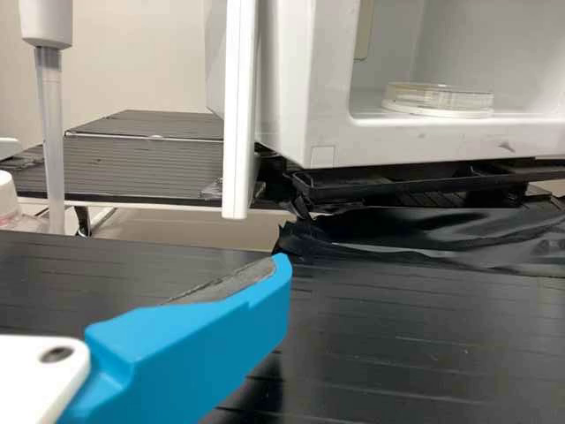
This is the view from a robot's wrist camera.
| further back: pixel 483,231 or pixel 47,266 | pixel 483,231 |
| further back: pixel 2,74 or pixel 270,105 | pixel 2,74 |
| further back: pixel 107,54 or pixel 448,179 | pixel 107,54 |
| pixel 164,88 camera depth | 98.6 cm |
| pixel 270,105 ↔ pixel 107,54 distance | 82.4 cm |
